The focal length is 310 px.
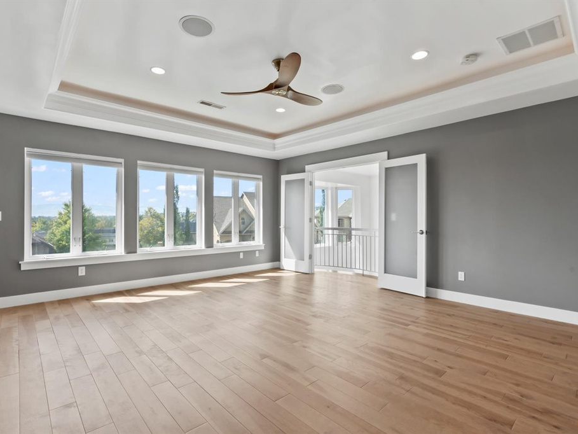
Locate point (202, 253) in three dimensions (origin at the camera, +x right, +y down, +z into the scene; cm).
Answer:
(-172, 73, 605)

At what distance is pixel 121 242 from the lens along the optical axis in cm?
512

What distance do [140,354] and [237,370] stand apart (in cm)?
94

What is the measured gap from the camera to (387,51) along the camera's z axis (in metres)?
3.21

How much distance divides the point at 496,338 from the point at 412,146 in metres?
3.09

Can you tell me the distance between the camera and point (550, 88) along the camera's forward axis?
3407mm

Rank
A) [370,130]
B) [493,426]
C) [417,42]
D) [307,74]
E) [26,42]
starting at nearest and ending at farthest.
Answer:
[493,426]
[26,42]
[417,42]
[307,74]
[370,130]

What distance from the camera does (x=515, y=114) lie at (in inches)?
160

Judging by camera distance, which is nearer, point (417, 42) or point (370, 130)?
point (417, 42)

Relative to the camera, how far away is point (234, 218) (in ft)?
22.3

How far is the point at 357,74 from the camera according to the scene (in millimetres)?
3721

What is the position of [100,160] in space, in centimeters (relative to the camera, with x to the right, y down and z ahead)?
(-305, -92, 487)

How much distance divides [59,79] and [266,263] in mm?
5176

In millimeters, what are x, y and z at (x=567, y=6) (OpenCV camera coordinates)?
(2034, -1541, 2285)

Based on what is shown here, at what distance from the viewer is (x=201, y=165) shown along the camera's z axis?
6102 millimetres

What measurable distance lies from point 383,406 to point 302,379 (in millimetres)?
605

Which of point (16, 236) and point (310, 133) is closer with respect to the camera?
point (16, 236)

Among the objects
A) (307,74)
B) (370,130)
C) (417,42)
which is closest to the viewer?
(417,42)

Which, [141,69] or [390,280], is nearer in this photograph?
[141,69]

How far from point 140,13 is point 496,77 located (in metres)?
3.78

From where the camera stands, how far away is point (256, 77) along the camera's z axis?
3.75 meters

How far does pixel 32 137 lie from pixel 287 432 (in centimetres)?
501

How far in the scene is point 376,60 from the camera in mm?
3394
